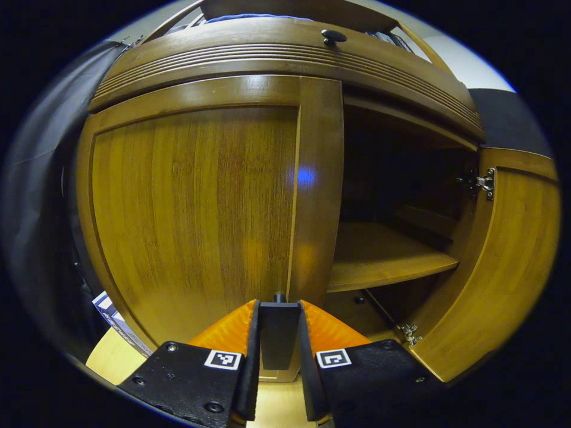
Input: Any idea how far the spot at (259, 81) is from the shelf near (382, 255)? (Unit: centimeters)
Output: They're about 27.3 cm apart.
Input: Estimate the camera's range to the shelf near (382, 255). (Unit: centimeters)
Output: Depth: 24.2 cm.
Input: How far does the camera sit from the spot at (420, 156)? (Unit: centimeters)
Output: It's roughly 28.3 cm from the lens.
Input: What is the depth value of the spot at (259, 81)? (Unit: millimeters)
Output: Roughly 103 mm from the viewpoint.
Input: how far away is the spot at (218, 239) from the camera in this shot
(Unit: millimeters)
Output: The depth is 142 mm.
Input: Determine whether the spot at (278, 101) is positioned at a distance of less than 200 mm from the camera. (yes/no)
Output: yes
